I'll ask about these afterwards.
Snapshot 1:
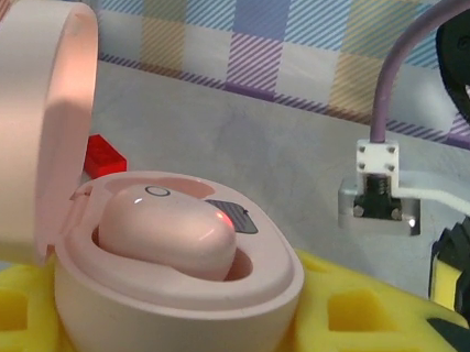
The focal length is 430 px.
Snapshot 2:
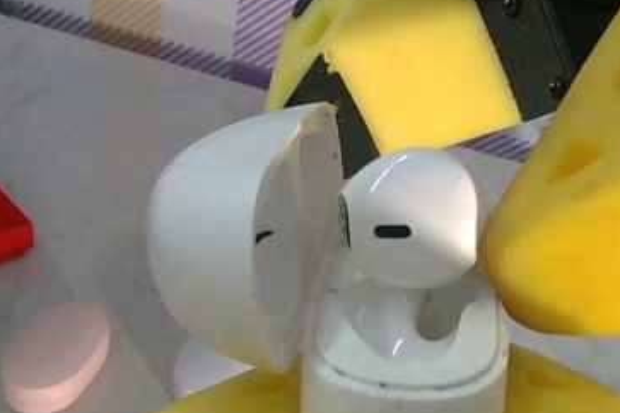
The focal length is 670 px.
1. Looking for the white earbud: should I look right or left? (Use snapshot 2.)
right
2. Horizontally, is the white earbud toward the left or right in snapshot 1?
left
